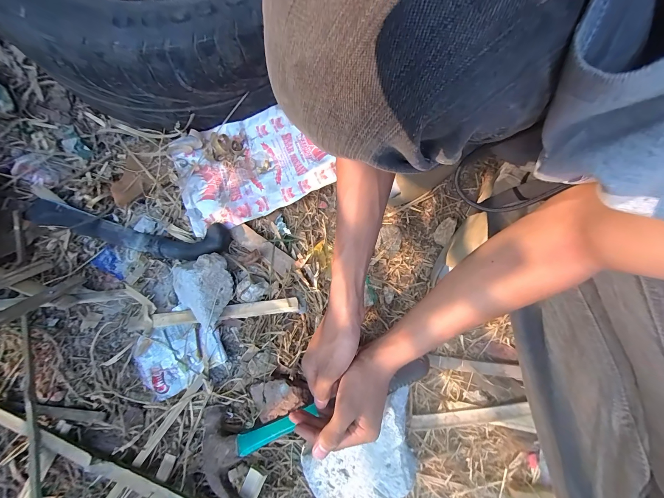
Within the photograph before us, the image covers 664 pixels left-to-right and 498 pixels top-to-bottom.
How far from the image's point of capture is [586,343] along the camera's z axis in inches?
9.78

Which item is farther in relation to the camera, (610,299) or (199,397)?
(199,397)

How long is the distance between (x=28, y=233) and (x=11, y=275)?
5.21 inches

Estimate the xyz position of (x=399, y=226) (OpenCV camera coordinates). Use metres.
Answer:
(0.120, -0.040, 0.502)

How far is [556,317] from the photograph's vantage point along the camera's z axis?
0.276 metres

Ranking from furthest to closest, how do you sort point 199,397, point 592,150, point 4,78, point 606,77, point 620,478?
point 4,78
point 199,397
point 620,478
point 592,150
point 606,77

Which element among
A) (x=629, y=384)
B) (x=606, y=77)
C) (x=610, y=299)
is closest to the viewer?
(x=606, y=77)

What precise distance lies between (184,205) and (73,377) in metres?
0.315

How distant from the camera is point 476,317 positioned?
0.291 meters

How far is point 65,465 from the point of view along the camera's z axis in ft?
1.309

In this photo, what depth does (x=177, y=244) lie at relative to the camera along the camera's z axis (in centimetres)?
46.8

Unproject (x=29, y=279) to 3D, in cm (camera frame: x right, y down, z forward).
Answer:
(-46.2, 4.6, 42.9)

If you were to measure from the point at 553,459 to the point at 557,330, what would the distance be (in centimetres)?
11.1

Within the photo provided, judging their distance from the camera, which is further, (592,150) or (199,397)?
(199,397)

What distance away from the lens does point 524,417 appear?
396mm

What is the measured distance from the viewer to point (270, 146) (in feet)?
1.750

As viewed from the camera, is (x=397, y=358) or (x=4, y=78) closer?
(x=397, y=358)

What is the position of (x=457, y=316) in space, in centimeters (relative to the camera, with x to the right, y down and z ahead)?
(13.3, 7.2, 29.7)

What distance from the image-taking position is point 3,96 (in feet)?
1.659

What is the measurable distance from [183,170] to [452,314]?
49.5 centimetres

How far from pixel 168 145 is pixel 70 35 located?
0.577ft

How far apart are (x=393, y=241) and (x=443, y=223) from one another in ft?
0.290

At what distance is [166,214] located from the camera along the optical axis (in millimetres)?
488
